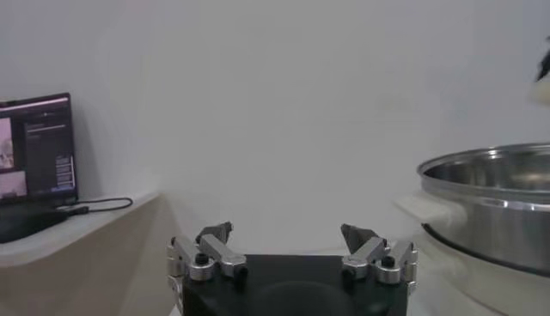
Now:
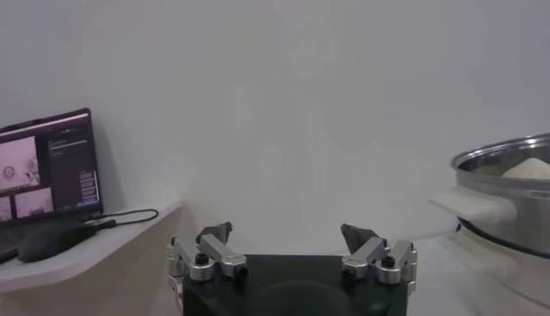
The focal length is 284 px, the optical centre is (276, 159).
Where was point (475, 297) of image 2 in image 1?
[433, 298]
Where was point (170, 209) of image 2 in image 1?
[146, 199]
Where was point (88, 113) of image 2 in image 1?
[67, 98]
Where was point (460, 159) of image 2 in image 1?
[425, 166]
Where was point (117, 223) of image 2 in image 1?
[90, 210]
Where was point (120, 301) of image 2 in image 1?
[92, 290]
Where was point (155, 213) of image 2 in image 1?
[130, 202]
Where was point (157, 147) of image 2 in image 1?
[137, 136]
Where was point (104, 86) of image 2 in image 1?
[86, 71]
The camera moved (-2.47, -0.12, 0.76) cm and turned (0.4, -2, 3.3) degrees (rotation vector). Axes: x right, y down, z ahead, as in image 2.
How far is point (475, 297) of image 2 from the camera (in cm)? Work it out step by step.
Match in image 1: (433, 298)
Lens distortion: small
Corrected for the turn = (433, 298) rotated by (-0.4, 2, -3.3) degrees = (455, 294)
Disparity in x = 455 − 475 = -20 px
Pixels from centre = 455 − 276 = 179 px
Depth = (focal length × move right − pixels from centre × move ahead) / disparity = (284 × (-2.47) − 179 × 0.76) / (-20) = (-701.48 − 136.04) / (-20) = -837.52 / (-20) = 41.9 cm
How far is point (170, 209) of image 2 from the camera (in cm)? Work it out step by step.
Match in image 1: (146, 199)
Lens distortion: small
Corrected for the turn = (146, 199) rotated by (-0.4, 2, -3.3) degrees = (160, 207)
Disparity in x = 160 − 170 = -10 px
Pixels from centre = 160 − 276 = -116 px
Depth = (focal length × move right − pixels from centre × move ahead) / disparity = (284 × (-2.47) − (-116) × 0.76) / (-10) = (-701.48 − (-88.16)) / (-10) = -613.32 / (-10) = 61.3 cm
